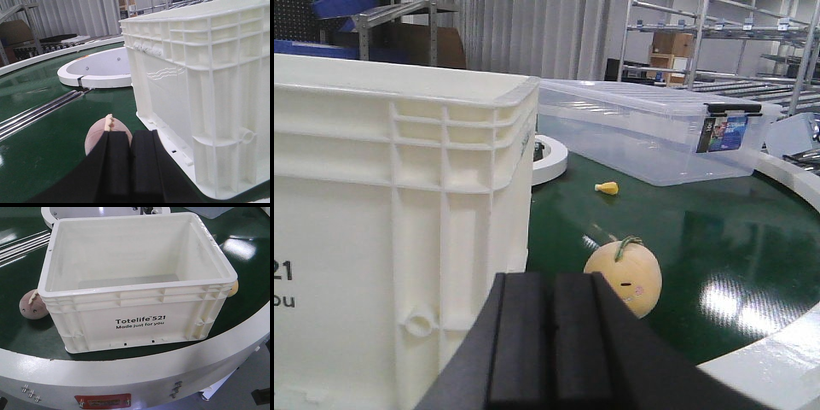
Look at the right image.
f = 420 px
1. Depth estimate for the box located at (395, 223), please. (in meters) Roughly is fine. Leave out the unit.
0.25
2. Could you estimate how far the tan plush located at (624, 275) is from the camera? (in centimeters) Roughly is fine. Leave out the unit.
39
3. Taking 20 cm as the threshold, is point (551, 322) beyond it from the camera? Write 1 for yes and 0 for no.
0
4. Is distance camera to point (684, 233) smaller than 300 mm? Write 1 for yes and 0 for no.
0
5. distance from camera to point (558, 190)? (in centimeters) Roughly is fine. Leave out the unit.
80
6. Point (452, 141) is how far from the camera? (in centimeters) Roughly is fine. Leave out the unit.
23
